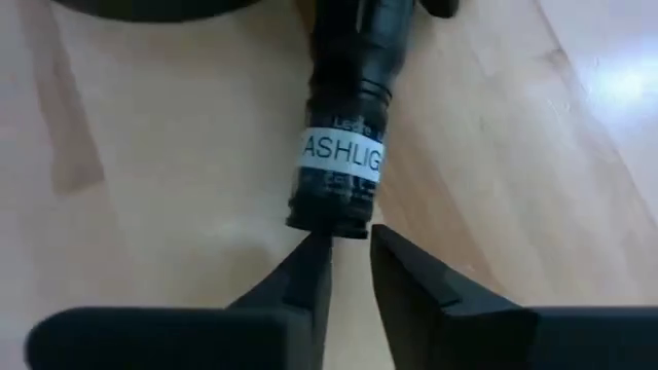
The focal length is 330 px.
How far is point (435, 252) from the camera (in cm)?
12.4
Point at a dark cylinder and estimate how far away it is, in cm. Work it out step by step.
Location: (362, 27)
Edges: (306, 108), (386, 120)
Size in pixels = √((386 − 306)² + (120 − 108)²) = 81 px
True size ≈ 2.5 cm
Distance = focal length × true size / size in pixels = 330 × 2.5 / 81 = 10.2 cm
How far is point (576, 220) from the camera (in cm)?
12.5
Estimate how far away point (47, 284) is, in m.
0.124
